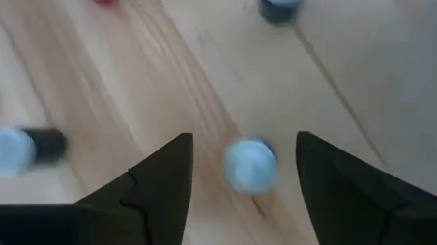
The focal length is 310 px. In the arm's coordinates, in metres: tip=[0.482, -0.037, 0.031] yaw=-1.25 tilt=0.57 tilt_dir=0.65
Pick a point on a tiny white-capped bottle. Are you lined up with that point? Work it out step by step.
Tiny white-capped bottle: pixel (248, 164)
Spot straight below the gripper: (248, 148)
Gap right in the picture ≈ 0.002 m
Gap up in the picture ≈ -0.005 m
Picture right, in the arm's axes = (cos(yaw), sin(yaw)) = (cos(-1.25), sin(-1.25)) = (0.315, -0.949)
Picture up, in the arm's axes = (-sin(yaw), cos(yaw)) = (0.949, 0.315)
Move = gap right × picture right + gap up × picture up = 0.002 × (0.315, -0.949) + (-0.005) × (0.949, 0.315) = (-0.004, -0.003) m
Target = tip + move = (0.482, -0.037) + (-0.004, -0.003) = (0.478, -0.040) m
Distance to move = √((-0.004)² + (-0.003)²) = 0.005 m
Lined up (within 0.02 m)? 0.005 < 0.02, so yes
